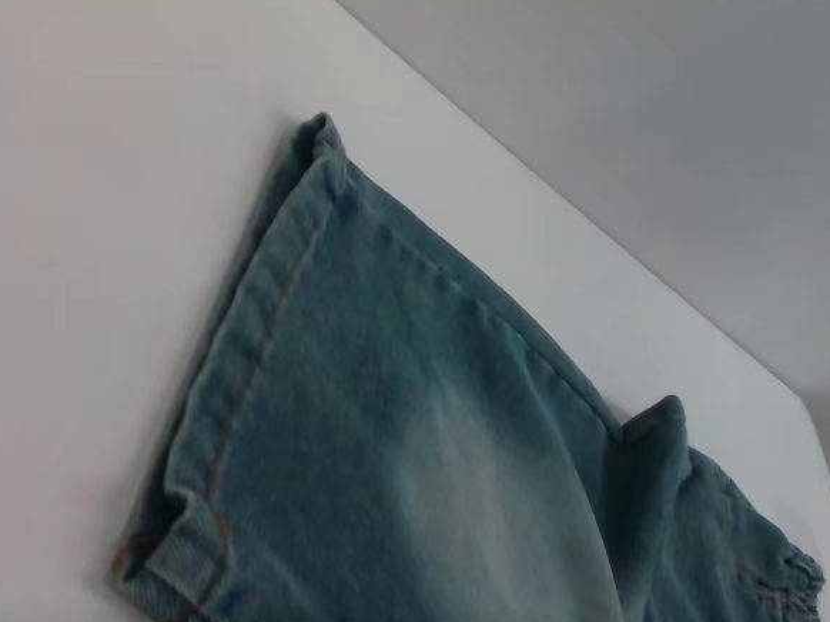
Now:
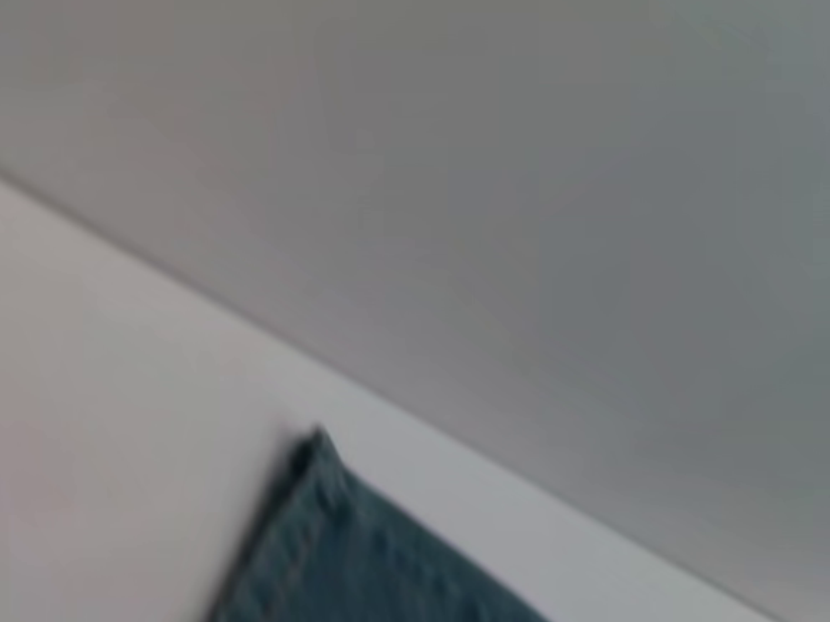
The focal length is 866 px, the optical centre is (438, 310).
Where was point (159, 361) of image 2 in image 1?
out of view
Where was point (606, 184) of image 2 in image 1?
out of view
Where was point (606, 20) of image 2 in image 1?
out of view
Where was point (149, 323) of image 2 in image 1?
out of view
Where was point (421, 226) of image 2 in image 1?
out of view
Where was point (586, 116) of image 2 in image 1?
out of view
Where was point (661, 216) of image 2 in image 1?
out of view
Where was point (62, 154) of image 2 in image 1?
out of view
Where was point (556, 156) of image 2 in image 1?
out of view
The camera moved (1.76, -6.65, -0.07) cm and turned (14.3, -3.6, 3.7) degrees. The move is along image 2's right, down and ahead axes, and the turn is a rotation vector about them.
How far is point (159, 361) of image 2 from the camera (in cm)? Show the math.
In image 1: out of view, so can't triangulate
Depth by eye ≈ 31.5 cm
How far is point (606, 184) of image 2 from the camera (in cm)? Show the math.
In image 1: out of view, so can't triangulate
Depth by eye ≈ 30.9 cm
